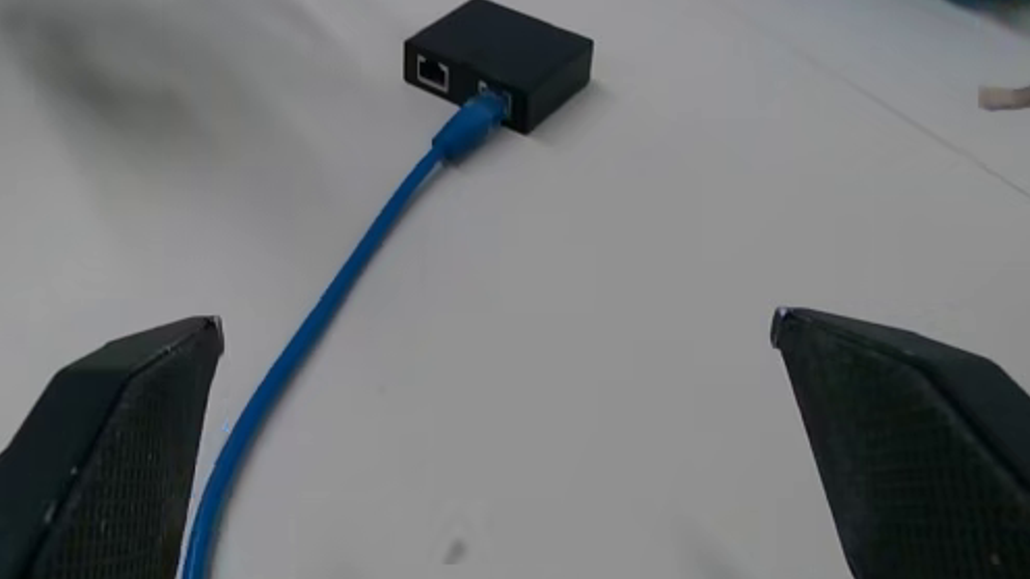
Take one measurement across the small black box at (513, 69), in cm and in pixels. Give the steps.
Real size ~ 6.0 cm
Endpoints: (420, 33), (573, 92)
Apparent size = sqrt((573 - 420)**2 + (92 - 33)**2) = 164 px
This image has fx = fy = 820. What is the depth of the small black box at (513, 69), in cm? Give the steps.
Depth = focal length * real size / apparent size = 820 * 6.0 / 164 = 30.0 cm
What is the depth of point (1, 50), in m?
0.316
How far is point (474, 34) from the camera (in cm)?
30.3
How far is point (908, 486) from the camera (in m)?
0.076
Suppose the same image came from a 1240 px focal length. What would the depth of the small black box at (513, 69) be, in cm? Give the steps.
Depth = focal length * real size / apparent size = 1240 * 6.0 / 164 = 45.4 cm
